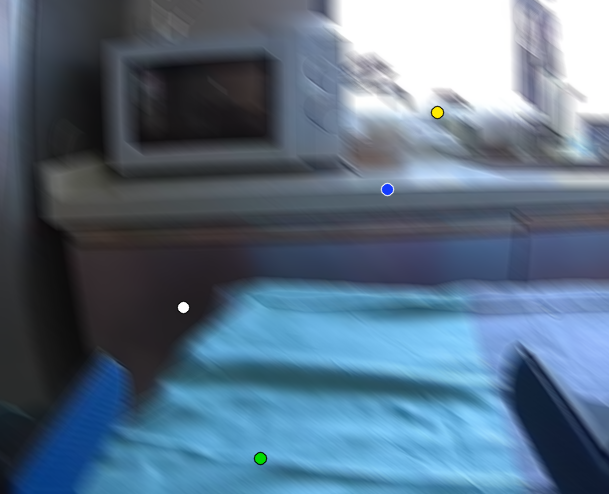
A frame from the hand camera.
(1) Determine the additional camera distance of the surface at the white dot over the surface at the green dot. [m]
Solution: 0.460 m.
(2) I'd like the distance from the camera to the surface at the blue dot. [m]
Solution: 0.688 m.
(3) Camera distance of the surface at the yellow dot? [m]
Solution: 1.239 m.
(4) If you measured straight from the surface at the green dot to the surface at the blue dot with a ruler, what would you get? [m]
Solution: 0.506 m.
